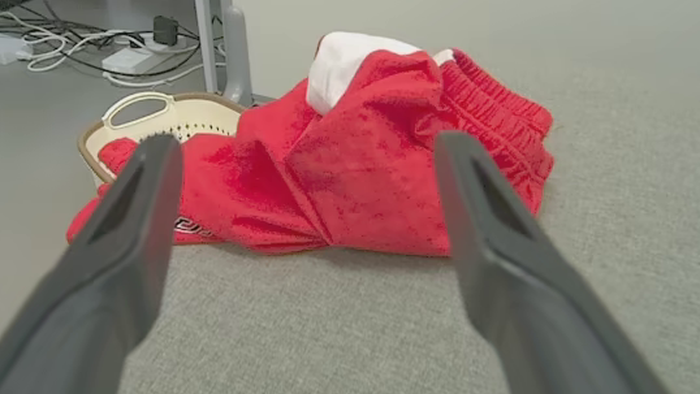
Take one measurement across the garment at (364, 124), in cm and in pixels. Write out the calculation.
True size ≈ 9.6 cm
Opposite edges: (363, 249), (366, 51)
Size in the image = √((366 - 363)² + (249 - 51)²) = 198 px
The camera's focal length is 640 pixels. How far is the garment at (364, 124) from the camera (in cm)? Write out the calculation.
Distance from the camera = focal length × true size / size in the image = 640 × 9.6 / 198 = 31.0 cm
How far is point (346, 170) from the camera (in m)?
0.299
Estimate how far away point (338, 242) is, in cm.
30.5
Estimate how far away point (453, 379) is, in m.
0.257
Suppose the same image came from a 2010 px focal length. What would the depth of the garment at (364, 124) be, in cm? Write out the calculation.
Distance from the camera = focal length × true size / size in the image = 2010 × 9.6 / 198 = 97.5 cm
